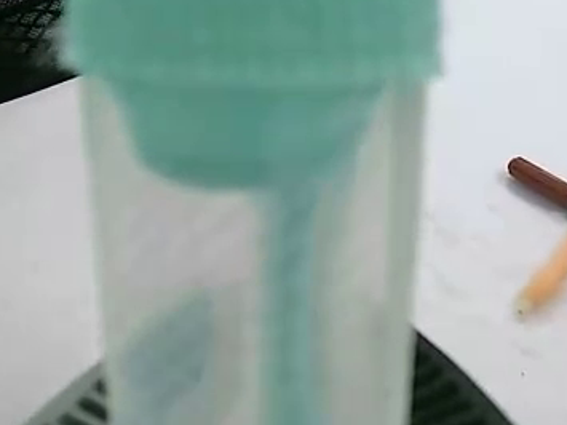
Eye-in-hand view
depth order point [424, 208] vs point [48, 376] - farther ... point [424, 208]
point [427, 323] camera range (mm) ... 330
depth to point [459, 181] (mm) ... 408
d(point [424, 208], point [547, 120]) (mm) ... 120
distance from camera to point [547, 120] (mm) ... 449
